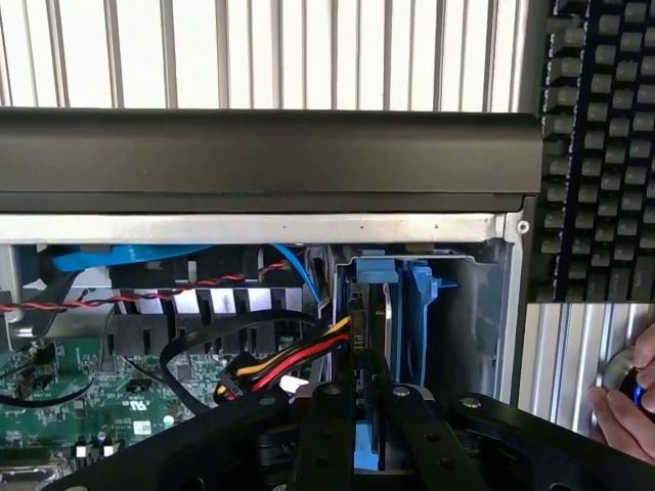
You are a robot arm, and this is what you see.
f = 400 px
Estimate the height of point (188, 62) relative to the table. 0.0 centimeters
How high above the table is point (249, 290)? 10.4 centimeters
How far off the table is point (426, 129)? 17.4 centimeters
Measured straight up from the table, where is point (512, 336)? 17.4 centimeters
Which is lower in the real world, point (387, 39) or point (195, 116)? point (387, 39)
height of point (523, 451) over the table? 24.5 centimeters
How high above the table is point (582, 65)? 3.9 centimeters
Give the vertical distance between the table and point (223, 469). 24.0 centimeters
